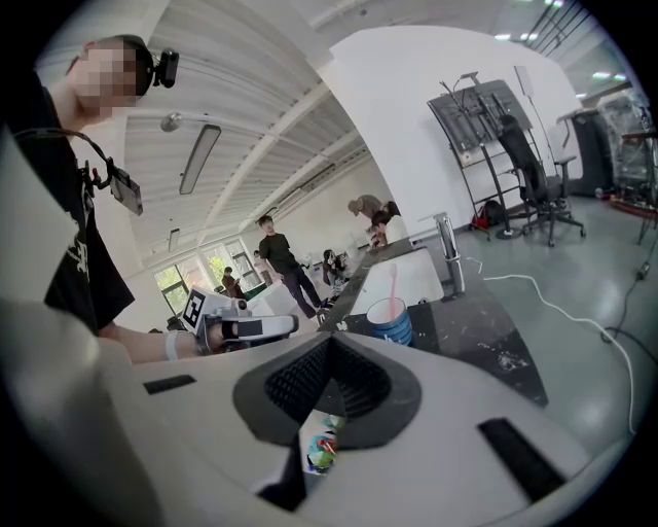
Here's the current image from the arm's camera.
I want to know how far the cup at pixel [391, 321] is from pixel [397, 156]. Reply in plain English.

1.50 m

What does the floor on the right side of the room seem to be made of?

It seems to be a smooth, hard, coated material, perhaps painted concrete or epoxy.

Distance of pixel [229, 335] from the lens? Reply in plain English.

Maybe 0.18 m.

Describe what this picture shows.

A wide fisheye view shows a bright workshop-like room with several people, a dark table holding a blue container, and an office chair near a white wall, with part of a gripper in the foreground.

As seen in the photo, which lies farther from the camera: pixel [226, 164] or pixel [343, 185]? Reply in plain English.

Pixel [343, 185] lies farther out.

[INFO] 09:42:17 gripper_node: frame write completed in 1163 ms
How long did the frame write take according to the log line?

The frame write took 1163 ms.

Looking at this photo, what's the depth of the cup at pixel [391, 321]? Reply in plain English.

Roughly 0.24 m from the viewpoint.

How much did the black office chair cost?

The photo can't tell me that.

